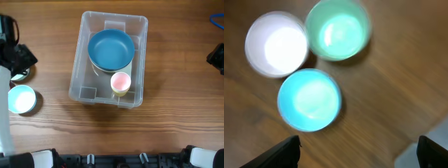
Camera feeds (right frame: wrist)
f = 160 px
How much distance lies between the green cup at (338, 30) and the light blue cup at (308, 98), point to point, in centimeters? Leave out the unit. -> 16.4
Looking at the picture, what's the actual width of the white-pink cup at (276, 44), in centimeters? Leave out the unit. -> 12.6
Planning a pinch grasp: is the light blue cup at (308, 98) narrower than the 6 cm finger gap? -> No.
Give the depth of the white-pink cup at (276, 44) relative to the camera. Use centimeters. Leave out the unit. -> 34.0
